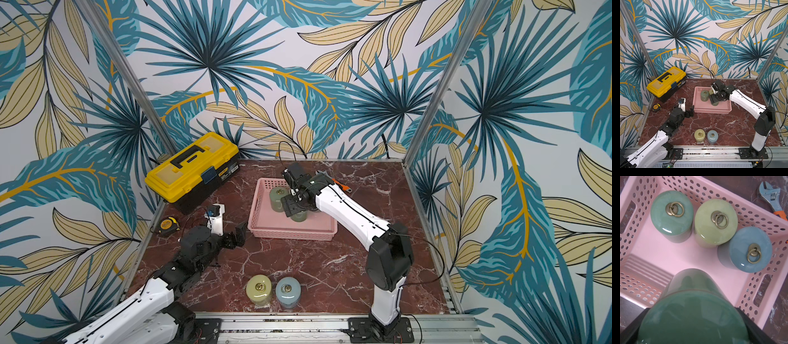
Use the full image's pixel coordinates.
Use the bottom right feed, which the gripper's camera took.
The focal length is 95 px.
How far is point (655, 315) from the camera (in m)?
0.06
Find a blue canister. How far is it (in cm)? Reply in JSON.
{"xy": [750, 250], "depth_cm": 16.3}
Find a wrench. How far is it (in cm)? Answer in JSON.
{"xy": [772, 197], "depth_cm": 25.3}
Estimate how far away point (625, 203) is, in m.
0.18
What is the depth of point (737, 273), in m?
0.26
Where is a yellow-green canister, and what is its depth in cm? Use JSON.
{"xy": [716, 221], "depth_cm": 15.8}
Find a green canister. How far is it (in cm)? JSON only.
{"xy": [671, 213], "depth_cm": 16.3}
